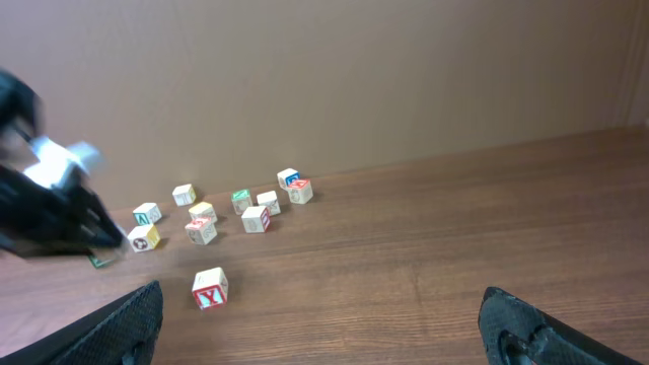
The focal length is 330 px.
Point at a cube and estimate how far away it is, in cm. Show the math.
Pixel: (210, 280)
Edge pixels: (206, 271), (214, 306)
Span in the image = sqrt((214 - 206)^2 + (306 - 271)^2) = 36 px
Actual span ≈ 4.1 cm
Distance from the camera = focal length * actual span / span in the image = 330 * 4.1 / 36 = 37.6 cm
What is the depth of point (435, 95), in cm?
57.5
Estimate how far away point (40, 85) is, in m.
0.58
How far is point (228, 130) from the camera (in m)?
0.61
